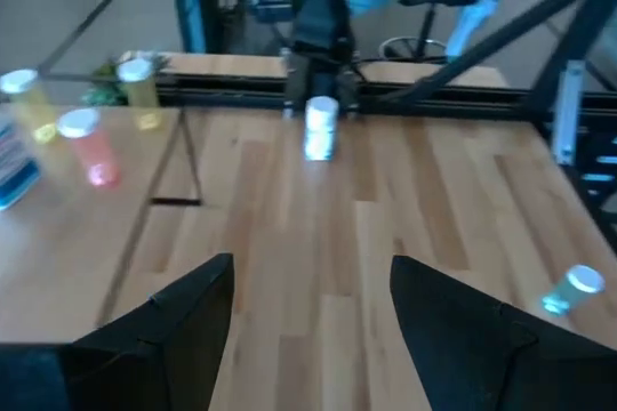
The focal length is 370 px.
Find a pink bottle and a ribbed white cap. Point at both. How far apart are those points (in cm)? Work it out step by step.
Pink bottle: at (79, 121), depth ≈ 27.4 cm
Ribbed white cap: at (135, 70), depth ≈ 32.5 cm
Difference across the image ≈ 6.1 cm
Depth difference = 32.5 - 27.4 = 5.1 cm
Distance = √(difference across the image² + depth difference²) = √(6.1² + 5.1²) = 8.0 cm
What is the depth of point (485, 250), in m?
0.453
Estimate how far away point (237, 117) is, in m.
0.619
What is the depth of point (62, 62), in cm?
227.2
